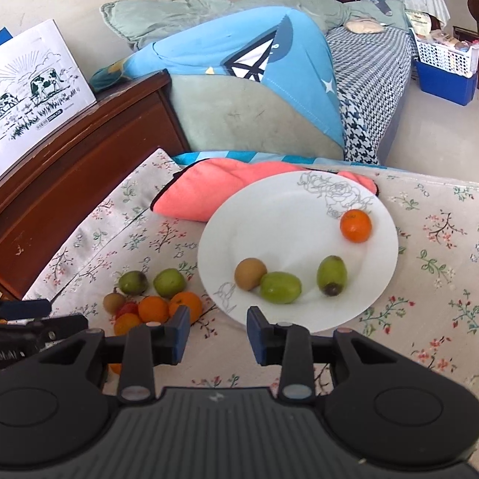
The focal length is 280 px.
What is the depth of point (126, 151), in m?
0.451
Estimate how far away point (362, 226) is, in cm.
23.0
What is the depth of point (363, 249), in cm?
23.8
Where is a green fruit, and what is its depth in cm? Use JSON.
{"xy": [279, 288], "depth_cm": 22.3}
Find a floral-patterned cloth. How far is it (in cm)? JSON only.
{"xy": [445, 308], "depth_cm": 17.4}
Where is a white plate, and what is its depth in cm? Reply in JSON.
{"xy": [282, 220], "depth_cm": 30.0}
